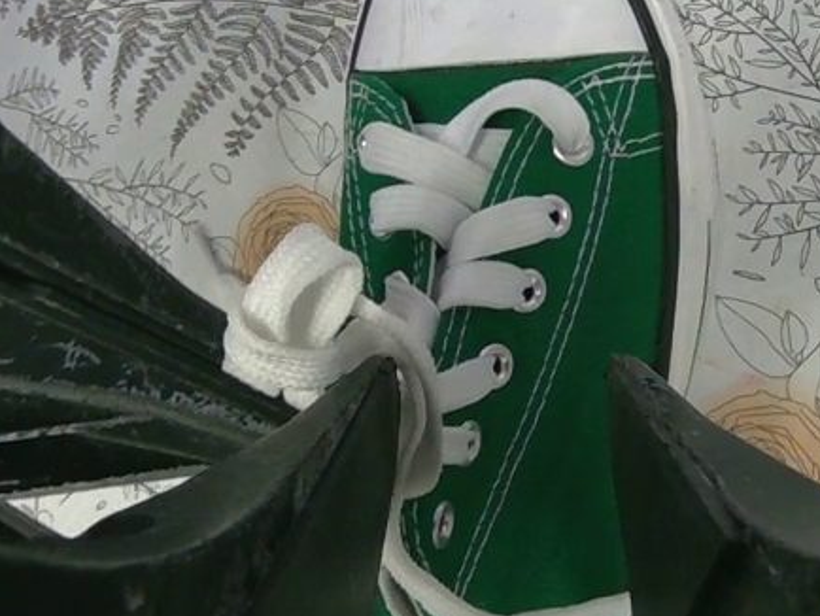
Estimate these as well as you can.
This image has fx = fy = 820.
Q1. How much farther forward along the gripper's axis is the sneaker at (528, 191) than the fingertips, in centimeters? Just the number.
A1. 4.9

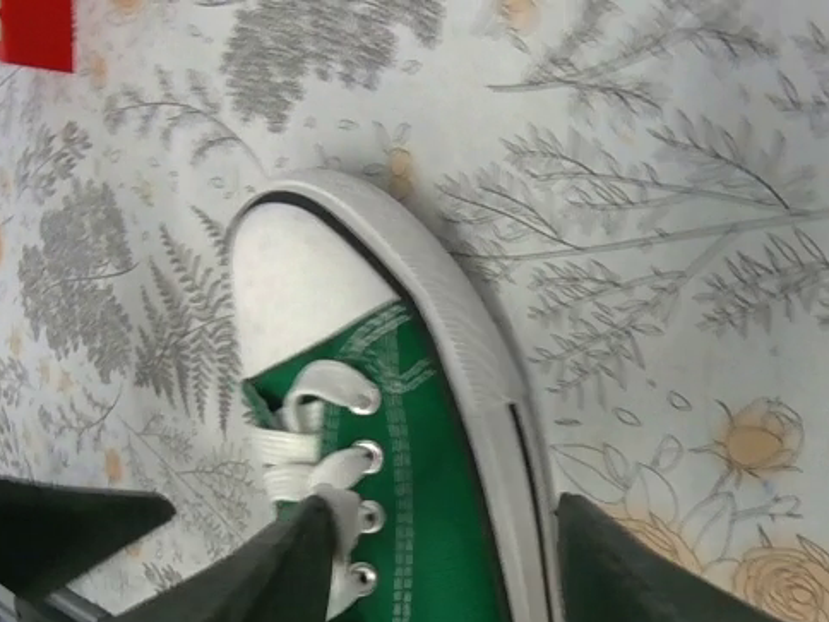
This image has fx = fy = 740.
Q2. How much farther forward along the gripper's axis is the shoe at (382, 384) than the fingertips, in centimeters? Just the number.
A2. 5.8

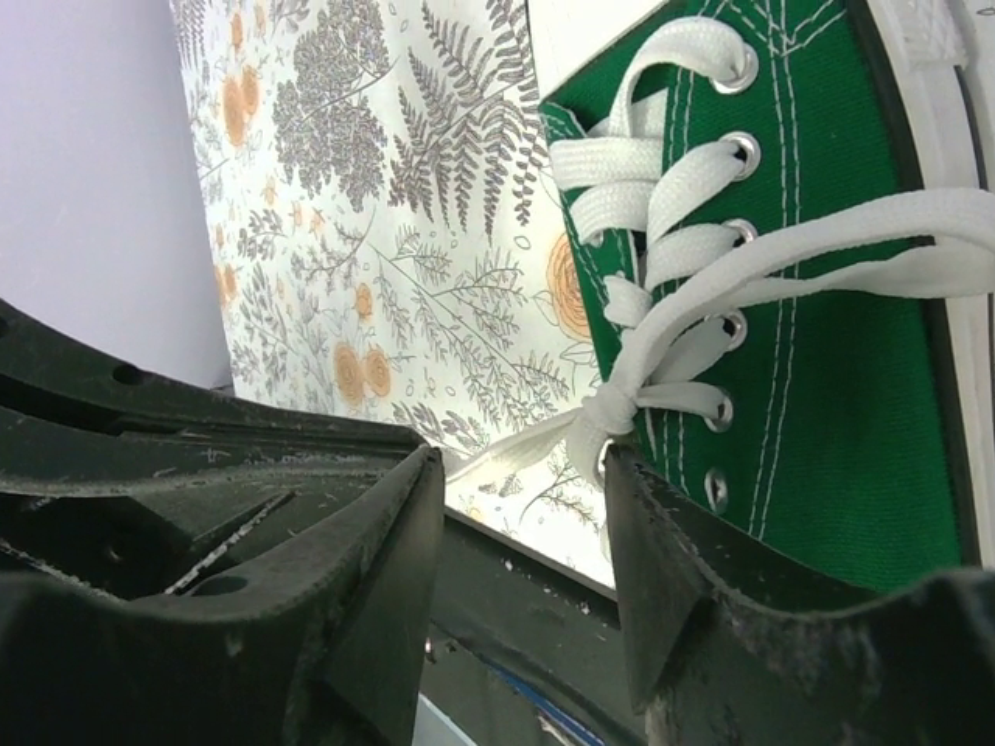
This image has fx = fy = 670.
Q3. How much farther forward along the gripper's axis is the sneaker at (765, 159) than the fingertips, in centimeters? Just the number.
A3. 3.7

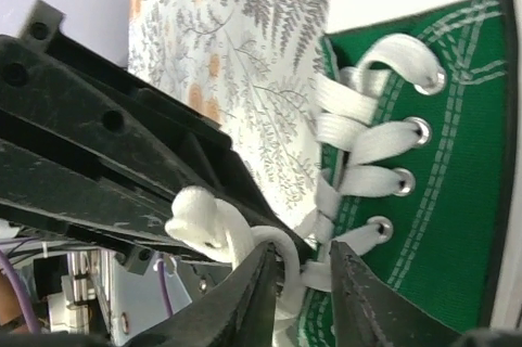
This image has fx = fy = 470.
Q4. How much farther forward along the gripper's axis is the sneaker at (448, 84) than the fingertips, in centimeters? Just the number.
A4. 3.3

